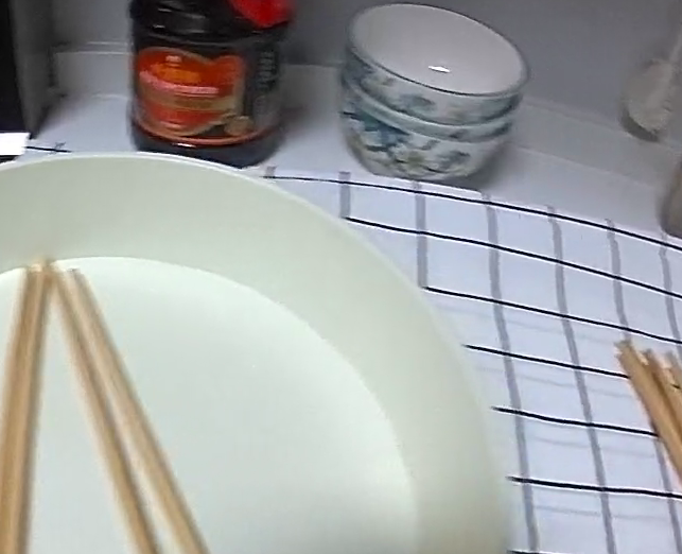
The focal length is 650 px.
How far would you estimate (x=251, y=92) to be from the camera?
38.5 cm

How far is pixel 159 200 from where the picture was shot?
29.5 cm

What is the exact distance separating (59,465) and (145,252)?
11.8 centimetres

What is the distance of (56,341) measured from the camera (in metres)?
0.27

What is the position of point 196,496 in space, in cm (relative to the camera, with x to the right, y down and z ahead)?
(-5.4, 8.3, 23.3)

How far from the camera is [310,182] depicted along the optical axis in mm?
409

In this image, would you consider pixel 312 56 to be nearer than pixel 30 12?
No

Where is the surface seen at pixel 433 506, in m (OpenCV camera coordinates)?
(0.037, 0.086, 0.238)

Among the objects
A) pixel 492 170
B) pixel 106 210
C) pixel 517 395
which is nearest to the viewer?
pixel 106 210

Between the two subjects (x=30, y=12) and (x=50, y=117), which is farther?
(x=50, y=117)

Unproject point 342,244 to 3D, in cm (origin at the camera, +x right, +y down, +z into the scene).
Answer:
(0.1, -1.4, 27.4)

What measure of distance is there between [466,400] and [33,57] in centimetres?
35.9

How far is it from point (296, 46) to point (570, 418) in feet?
1.05

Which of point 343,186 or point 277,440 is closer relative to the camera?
point 277,440

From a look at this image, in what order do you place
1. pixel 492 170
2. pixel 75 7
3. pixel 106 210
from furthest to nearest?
1. pixel 492 170
2. pixel 75 7
3. pixel 106 210

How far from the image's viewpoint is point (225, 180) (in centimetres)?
28.7

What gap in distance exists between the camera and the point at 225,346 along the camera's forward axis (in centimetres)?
28.7

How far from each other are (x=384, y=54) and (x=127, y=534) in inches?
12.40

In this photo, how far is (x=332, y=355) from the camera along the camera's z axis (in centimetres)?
29.5

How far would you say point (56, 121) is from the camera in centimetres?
43.4

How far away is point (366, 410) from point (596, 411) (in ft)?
0.49

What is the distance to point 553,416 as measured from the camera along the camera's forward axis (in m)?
0.33

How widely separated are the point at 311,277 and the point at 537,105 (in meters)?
0.32
